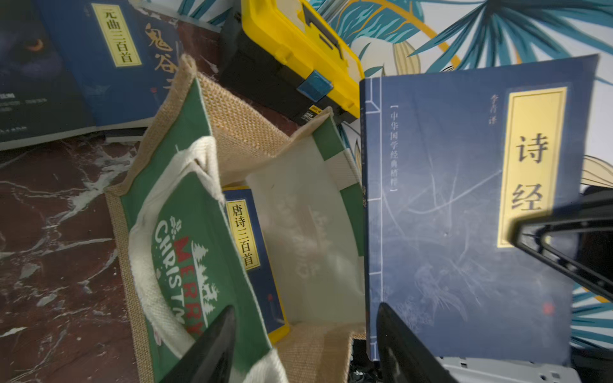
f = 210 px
State the gripper-frame displacement from the fingertips to the large navy book at pixel [473, 140]. Measure in millimeters. Answer: 103 to the right, 55 up, 69 forward
